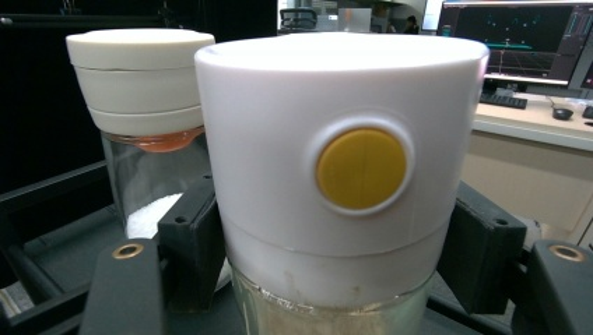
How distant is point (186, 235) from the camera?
0.07 meters

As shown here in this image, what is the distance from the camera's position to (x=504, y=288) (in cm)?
7.3

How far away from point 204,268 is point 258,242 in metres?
0.02

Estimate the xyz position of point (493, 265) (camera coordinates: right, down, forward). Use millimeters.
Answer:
(46, 23, 70)

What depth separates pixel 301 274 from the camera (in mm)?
61

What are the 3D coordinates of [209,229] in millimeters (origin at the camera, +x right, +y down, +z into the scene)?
(-21, 15, 75)

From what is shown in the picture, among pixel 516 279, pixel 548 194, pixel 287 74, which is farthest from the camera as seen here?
pixel 548 194

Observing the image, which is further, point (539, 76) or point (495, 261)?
point (539, 76)

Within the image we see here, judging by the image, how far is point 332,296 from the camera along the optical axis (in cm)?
6.3

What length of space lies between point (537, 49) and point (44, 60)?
336.3 cm

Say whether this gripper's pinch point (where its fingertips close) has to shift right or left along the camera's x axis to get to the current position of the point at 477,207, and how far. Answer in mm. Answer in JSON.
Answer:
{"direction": "right", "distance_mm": 36}

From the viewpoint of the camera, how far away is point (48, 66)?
0.85 m

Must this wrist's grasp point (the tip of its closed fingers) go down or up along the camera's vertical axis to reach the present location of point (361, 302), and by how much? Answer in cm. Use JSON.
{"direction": "down", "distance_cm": 2.2}

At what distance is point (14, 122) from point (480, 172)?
1704 millimetres

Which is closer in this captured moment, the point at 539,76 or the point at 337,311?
the point at 337,311

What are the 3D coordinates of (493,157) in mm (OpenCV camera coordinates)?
(860, -45, 1317)

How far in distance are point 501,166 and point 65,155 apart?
1646 millimetres

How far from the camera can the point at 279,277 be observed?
64 mm

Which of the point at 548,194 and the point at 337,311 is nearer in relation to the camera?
the point at 337,311

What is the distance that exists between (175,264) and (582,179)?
158.2 cm

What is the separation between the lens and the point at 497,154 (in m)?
1.30

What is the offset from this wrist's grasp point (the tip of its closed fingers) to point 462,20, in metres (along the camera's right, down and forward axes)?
(1.564, -1.400, 2.739)

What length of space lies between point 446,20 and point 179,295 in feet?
11.62

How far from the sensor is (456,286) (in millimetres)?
80

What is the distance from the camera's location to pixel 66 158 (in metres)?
0.93

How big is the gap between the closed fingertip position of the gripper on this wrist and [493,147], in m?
1.46

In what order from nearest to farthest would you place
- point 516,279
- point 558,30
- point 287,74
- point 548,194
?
point 287,74
point 516,279
point 548,194
point 558,30
